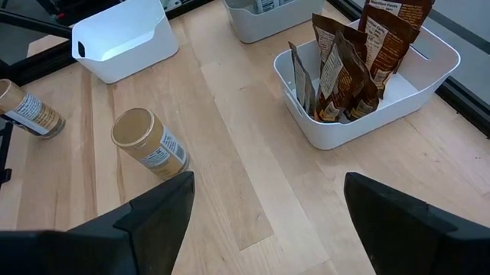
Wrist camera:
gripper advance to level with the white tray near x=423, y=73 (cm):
25.7
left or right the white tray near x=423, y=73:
right
